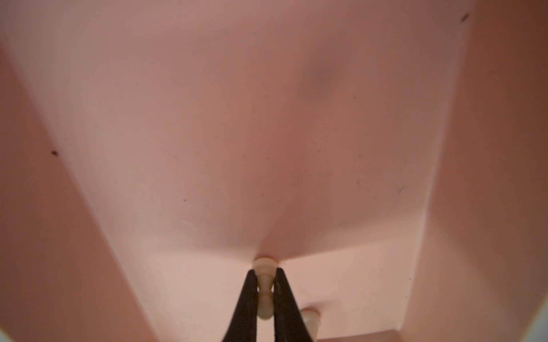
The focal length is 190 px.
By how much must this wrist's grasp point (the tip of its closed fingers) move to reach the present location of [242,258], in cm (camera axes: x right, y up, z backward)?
(-1.1, 0.5, -1.2)

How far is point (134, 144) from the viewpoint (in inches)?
3.25

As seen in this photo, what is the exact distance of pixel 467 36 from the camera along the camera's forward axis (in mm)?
70

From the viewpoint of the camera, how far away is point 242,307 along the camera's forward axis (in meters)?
0.069

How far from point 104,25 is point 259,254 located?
113 millimetres

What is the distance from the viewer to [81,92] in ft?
0.246

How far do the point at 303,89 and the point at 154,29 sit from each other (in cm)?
5.7

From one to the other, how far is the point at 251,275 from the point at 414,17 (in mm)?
114

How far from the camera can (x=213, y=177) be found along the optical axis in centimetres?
8.9

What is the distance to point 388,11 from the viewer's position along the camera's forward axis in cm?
6.7

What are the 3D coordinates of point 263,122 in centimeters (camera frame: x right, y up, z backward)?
(-0.1, 1.9, -8.0)

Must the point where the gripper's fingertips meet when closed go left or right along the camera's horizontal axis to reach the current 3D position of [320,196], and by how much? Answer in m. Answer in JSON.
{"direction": "right", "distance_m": 0.028}

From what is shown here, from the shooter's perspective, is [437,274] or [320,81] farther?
[437,274]

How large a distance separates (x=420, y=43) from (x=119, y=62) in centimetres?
11.2

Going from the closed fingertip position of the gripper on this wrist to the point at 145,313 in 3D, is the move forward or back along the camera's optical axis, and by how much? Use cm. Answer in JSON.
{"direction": "forward", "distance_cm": 2.7}

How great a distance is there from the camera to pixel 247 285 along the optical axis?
80 millimetres

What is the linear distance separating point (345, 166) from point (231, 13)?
72mm

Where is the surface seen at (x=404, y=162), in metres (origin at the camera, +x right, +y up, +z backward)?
(0.064, 0.003, -0.088)

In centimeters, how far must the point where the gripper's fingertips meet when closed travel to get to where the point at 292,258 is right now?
2.1

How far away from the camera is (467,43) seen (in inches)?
2.78

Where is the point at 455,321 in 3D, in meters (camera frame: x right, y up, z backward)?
(0.094, -0.069, -0.094)

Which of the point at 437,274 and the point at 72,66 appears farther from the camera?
the point at 437,274

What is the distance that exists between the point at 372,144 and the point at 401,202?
0.112ft

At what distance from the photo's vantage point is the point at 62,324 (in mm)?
82
